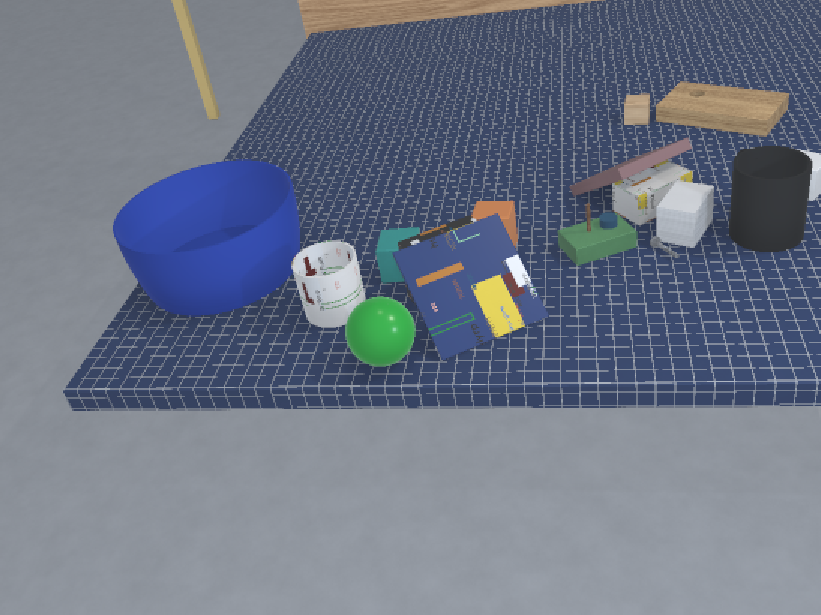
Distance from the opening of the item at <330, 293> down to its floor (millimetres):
62
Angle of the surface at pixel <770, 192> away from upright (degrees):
0
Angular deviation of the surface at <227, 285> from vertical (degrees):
9
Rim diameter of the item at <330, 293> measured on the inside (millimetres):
63
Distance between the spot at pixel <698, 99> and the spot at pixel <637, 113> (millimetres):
81
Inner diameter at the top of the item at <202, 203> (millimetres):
202
